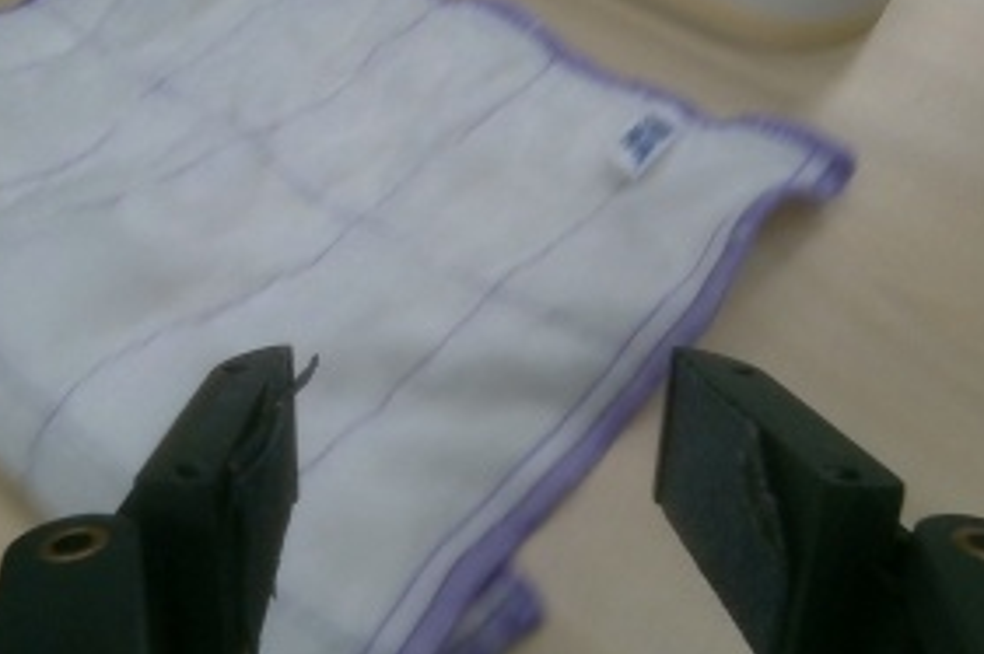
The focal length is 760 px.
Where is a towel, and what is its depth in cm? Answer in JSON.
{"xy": [257, 148], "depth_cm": 22.5}
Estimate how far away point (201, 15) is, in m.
0.255
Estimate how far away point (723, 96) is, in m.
0.222
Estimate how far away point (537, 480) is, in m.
0.172
